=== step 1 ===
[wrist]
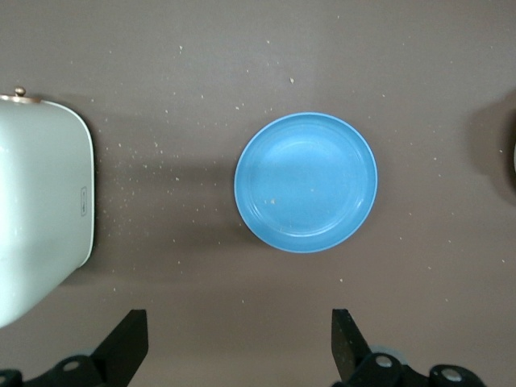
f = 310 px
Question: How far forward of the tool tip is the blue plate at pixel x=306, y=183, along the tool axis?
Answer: Approximately 28.8 centimetres.

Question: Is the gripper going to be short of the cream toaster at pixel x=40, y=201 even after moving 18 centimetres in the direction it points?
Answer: No.

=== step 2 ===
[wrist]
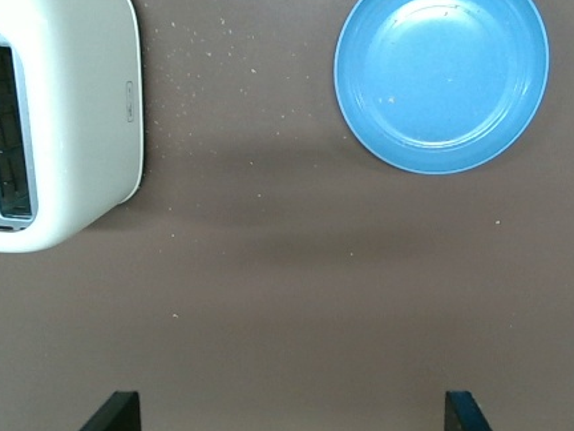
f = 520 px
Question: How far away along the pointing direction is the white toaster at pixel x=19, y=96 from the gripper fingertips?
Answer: Around 20.9 centimetres to go.

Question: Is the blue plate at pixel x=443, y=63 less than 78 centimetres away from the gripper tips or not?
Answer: Yes.

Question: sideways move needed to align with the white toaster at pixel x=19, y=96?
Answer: Close to 20.8 centimetres left.

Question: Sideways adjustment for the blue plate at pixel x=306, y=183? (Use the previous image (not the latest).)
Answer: 7.5 centimetres right to line up with the blue plate at pixel x=306, y=183.

